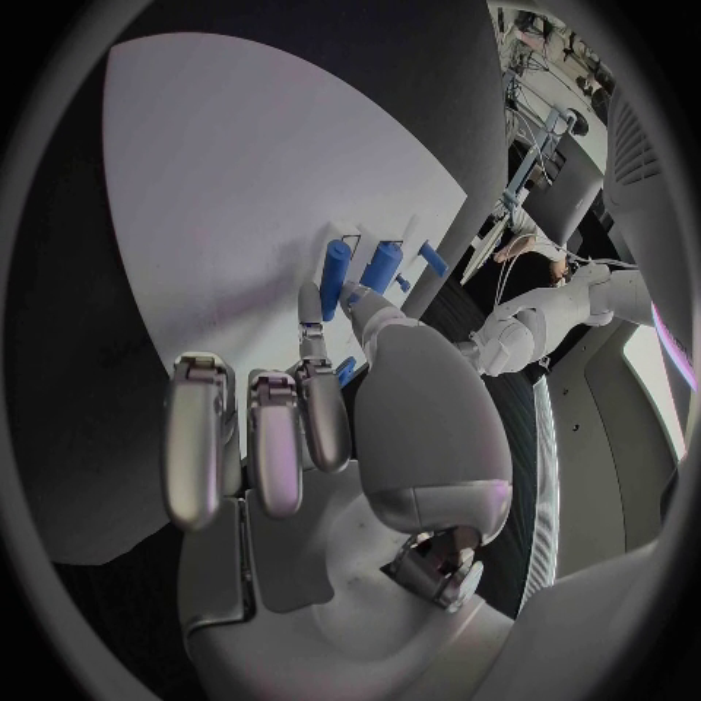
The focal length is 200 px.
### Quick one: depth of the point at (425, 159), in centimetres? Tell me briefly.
The depth of the point at (425, 159) is 13.3 centimetres.

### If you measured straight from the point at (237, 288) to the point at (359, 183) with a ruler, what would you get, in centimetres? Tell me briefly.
distance from the point at (237, 288) to the point at (359, 183) is roughly 9.3 centimetres

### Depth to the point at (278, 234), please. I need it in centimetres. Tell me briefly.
The distance between the lens and the point at (278, 234) is 9.6 centimetres.

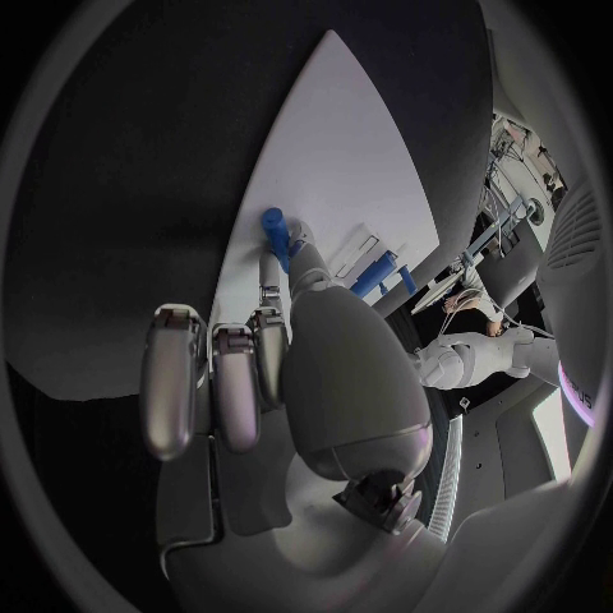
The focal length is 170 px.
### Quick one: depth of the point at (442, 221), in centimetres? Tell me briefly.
The depth of the point at (442, 221) is 22.7 centimetres.

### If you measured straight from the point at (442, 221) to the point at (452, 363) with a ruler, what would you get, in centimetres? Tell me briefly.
distance from the point at (442, 221) to the point at (452, 363) is roughly 24.5 centimetres

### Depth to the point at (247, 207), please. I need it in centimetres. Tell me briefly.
The distance between the lens and the point at (247, 207) is 9.3 centimetres.

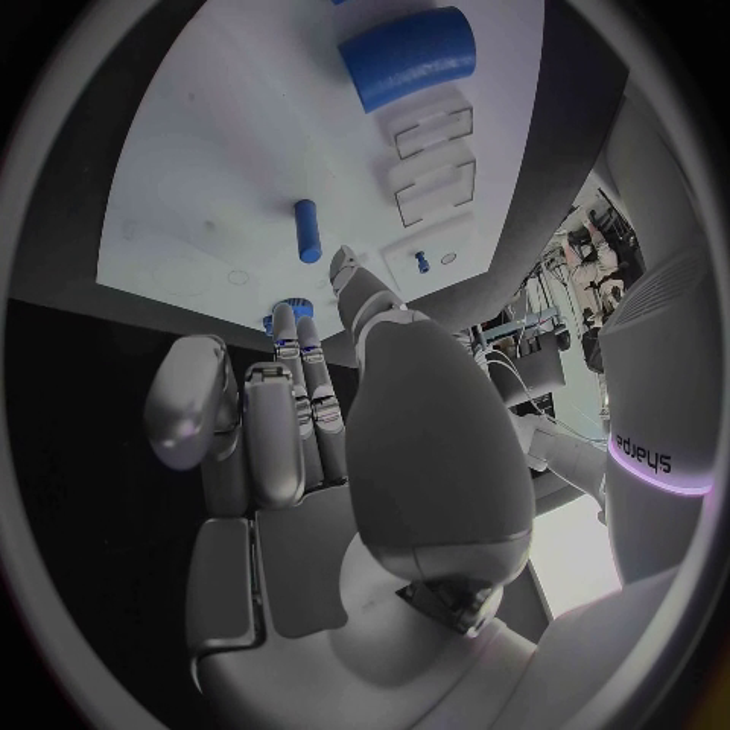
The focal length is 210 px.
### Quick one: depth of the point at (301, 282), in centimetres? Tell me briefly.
The depth of the point at (301, 282) is 23.4 centimetres.

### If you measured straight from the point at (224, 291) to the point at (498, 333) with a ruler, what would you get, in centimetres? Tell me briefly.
distance from the point at (224, 291) to the point at (498, 333) is roughly 153.6 centimetres

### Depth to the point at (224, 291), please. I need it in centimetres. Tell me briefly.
The distance between the lens and the point at (224, 291) is 19.8 centimetres.

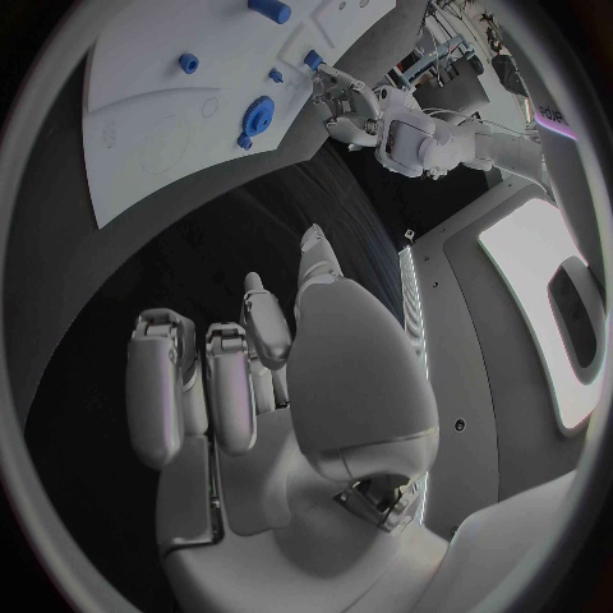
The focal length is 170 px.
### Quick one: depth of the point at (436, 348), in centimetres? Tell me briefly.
The depth of the point at (436, 348) is 120.6 centimetres.

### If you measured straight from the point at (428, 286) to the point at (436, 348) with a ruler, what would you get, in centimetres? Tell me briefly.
distance from the point at (428, 286) to the point at (436, 348) is roughly 70.3 centimetres

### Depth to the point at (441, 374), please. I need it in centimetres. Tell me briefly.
The distance between the lens and the point at (441, 374) is 104.7 centimetres.

